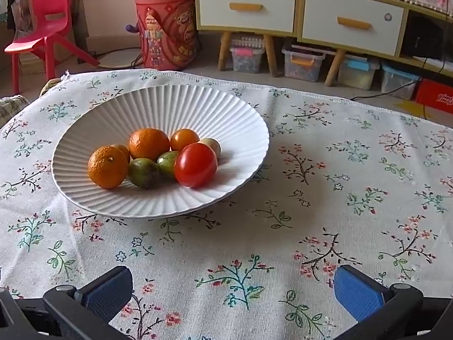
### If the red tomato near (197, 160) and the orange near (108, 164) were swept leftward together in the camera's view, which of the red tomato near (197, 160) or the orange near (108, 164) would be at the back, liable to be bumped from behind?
the red tomato

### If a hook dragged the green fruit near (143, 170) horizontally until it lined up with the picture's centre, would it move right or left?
right

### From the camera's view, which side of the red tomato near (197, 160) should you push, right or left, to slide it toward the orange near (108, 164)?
right

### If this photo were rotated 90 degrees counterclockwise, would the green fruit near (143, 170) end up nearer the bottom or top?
bottom

